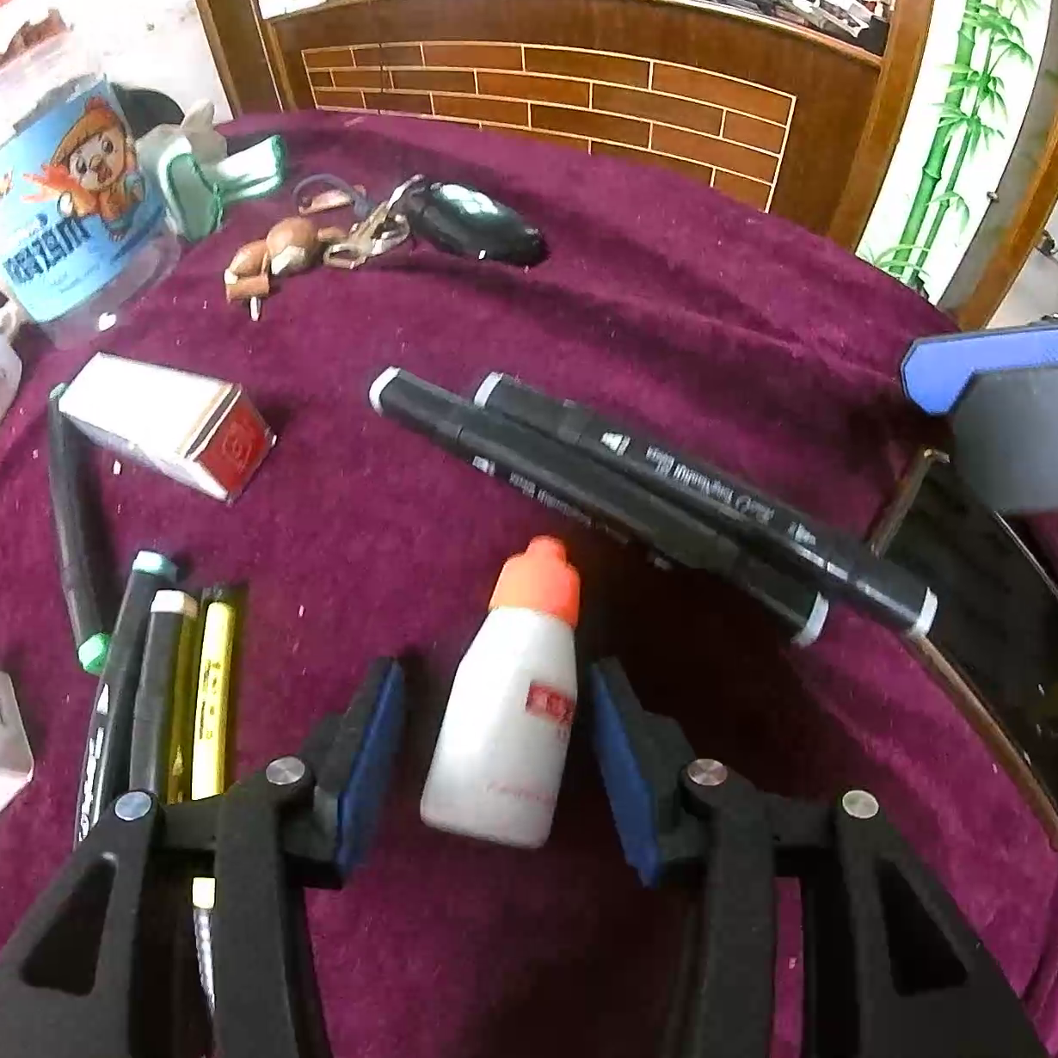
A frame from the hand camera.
Judging by the image, how wide do you think the small white glue bottle @ (507, 714) is? 0.026 metres
What's the camera depth reading for the maroon tabletop @ (675, 301)? 0.184 metres
Report the point-to-point distance between the black fob @ (477, 219) and the red-and-white box @ (168, 426). 0.152 metres
